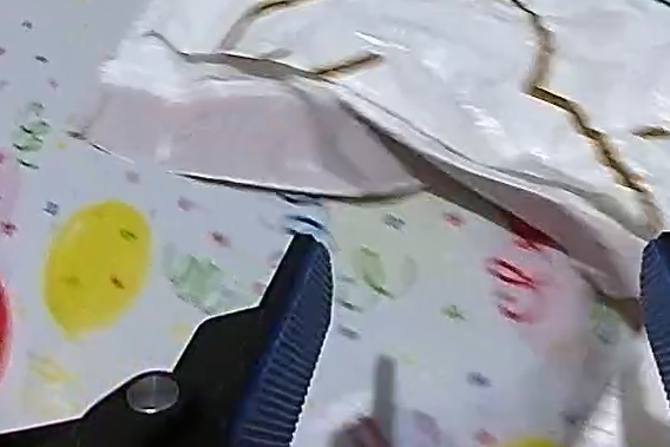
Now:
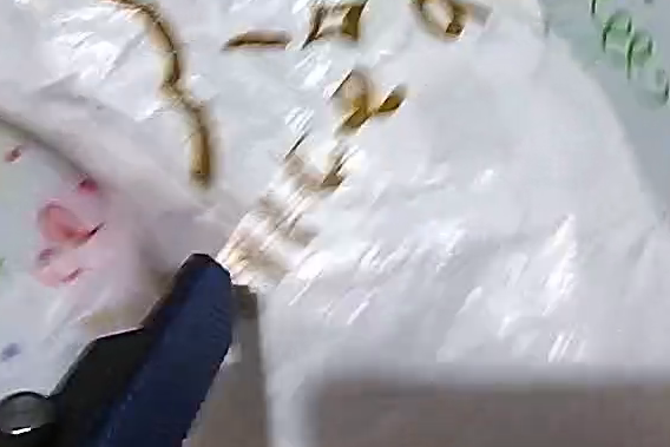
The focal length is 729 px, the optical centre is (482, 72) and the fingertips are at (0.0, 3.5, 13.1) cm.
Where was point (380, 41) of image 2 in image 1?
out of view
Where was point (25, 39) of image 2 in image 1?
[473, 123]
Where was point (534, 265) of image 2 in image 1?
out of view
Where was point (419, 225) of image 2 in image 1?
out of view
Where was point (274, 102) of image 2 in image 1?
out of view
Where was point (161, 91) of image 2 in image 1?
[603, 169]
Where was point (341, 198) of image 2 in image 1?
out of view
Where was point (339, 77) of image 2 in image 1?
out of view
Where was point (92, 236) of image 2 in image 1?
[543, 283]
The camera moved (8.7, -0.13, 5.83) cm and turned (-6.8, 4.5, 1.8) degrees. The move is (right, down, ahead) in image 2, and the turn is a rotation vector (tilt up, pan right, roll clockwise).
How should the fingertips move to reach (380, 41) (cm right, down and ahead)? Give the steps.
In image 1: out of view, so can't triangulate
Estimated depth: about 15.9 cm
Right of the camera = (x - centre x) * depth / focal length = (380 - 482) * 15.9 / 729 = -2.2 cm
Down from the camera = (y - centre y) * depth / focal length = (41 - 72) * 15.9 / 729 = -0.7 cm
Offset = (right, down, depth) - fingertips = (-2.2, -0.7, 15.9) - (0.0, 3.5, 13.1) = (-2.2, -4.2, 2.8) cm
Between the fingers? no
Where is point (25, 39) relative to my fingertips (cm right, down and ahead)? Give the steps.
In image 1: (473, 123)
Lens distortion: too large to triangulate
Estimated depth: about 14.6 cm
Right of the camera: about -10.7 cm
Down from the camera: about -0.8 cm
Offset = (right, down, depth) - fingertips = (-10.7, -0.8, 14.6) - (0.0, 3.5, 13.1) = (-10.7, -4.3, 1.5) cm
Between the fingers? no
